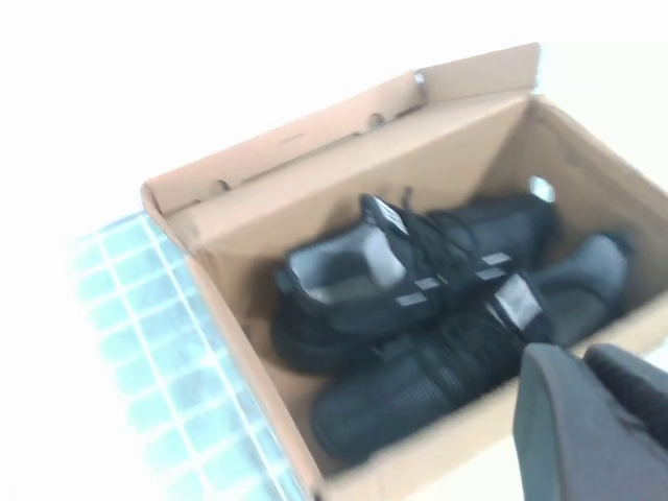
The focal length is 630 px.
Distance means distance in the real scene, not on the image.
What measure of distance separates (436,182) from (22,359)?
1.341 ft

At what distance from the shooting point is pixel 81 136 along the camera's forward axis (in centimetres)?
58.5

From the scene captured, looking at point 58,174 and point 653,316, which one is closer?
point 653,316

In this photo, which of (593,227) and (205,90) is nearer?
(593,227)

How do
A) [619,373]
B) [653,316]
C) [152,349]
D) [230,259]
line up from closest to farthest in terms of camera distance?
[619,373]
[653,316]
[230,259]
[152,349]

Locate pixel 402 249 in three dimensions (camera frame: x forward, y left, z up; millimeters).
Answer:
(497, -57, 8)

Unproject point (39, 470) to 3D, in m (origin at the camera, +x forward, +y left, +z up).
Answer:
(0.513, 0.235, -0.170)

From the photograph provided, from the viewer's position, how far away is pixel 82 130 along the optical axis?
0.582 m

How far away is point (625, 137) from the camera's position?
58.0 cm

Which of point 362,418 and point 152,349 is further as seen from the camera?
point 152,349

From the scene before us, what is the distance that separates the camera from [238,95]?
0.621 m

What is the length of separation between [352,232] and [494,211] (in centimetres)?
13.2

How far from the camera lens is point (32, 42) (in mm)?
503

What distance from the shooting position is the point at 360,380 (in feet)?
1.574

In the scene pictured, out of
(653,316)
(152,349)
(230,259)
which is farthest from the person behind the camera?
(152,349)

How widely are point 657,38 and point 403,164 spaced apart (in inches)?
13.13

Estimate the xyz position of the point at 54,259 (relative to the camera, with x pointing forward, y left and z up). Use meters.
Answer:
(0.654, 0.284, 0.000)

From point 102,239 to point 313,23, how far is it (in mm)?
308

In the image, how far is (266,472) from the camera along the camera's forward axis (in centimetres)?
49.1

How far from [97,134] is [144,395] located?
24.4 centimetres

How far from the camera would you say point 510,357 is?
444 mm

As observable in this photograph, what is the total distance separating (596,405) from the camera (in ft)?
0.271

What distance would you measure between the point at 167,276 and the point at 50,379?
0.139 metres
